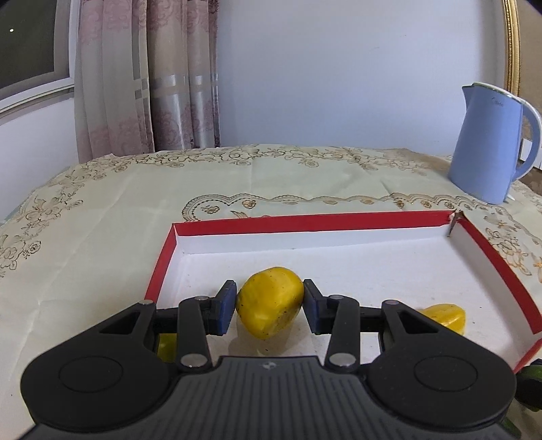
Estimate the rounded yellow fruit @ x=270, y=300's real width, not how big it looks in the image.
[A] 4.1 centimeters
[B] 8.8 centimeters
Answer: A
What is the depth value of the rounded yellow fruit @ x=270, y=300?
[A] 50.8 centimeters
[B] 13.1 centimeters
[C] 20.6 centimeters
[D] 32.3 centimeters
Answer: B
Can you tell how far the yellow fruit chunk @ x=450, y=315 is from the camera?
[A] 14.0 centimeters
[B] 8.7 centimeters
[C] 35.8 centimeters
[D] 22.4 centimeters
Answer: A
